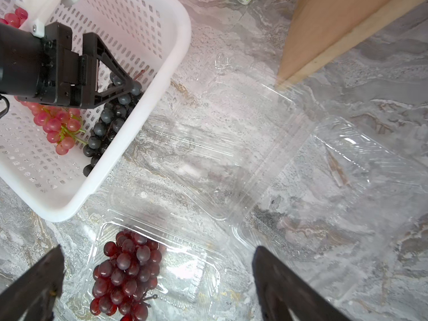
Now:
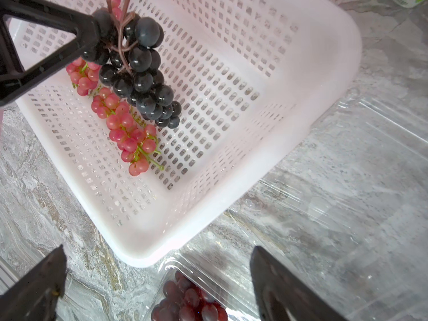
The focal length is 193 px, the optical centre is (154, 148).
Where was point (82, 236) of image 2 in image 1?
[21, 233]
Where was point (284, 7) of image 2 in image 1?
out of view
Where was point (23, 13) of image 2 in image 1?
moved
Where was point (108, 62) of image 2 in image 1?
moved
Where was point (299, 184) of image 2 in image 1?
[201, 135]
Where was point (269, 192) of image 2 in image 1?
[182, 146]
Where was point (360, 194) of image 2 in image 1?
[239, 134]
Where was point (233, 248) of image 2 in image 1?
[162, 200]
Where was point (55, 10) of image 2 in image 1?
moved
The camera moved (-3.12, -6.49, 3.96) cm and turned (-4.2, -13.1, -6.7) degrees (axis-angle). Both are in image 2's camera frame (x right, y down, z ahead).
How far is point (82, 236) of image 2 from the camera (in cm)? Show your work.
Same point in image 1: (21, 233)
Lens distortion: small, but non-square pixels can throw off triangulation
Depth ≈ 37.5 cm
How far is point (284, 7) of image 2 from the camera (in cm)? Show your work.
Same point in image 1: out of view, so can't triangulate
Depth ≈ 13.8 cm
